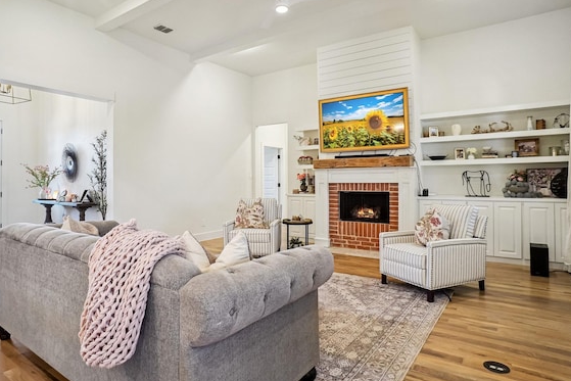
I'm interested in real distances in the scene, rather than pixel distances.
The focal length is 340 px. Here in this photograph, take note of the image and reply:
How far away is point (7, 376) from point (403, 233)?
3.66 m

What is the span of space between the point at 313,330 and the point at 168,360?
0.92m

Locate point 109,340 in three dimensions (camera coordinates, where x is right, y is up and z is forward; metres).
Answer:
(-0.72, -0.61, 1.39)

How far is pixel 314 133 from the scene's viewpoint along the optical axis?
6.94 m

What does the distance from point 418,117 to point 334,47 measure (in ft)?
6.05

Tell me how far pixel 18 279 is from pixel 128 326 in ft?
4.71

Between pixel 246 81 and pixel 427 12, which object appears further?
pixel 246 81

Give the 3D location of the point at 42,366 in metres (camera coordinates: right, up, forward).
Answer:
(-1.57, -1.13, 2.19)

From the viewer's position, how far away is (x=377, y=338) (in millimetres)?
2589

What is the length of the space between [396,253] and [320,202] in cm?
247

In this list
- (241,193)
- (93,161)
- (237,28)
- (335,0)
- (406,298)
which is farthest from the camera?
(241,193)

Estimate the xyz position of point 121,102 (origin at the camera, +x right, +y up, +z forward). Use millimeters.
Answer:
(-2530, 1353, 5132)

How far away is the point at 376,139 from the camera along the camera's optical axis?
215 inches

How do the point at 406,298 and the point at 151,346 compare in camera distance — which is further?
the point at 406,298

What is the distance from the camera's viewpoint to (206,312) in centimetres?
120

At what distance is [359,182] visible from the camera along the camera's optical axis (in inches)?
223

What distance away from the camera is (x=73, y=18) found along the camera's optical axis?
448cm

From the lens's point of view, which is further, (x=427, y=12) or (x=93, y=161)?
(x=93, y=161)

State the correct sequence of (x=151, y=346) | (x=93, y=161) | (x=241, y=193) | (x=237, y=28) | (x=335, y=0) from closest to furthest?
(x=151, y=346) → (x=335, y=0) → (x=237, y=28) → (x=93, y=161) → (x=241, y=193)

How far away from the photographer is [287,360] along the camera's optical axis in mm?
1773

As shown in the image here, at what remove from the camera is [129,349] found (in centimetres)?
136

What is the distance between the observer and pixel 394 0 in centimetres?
414

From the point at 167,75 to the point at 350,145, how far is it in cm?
337
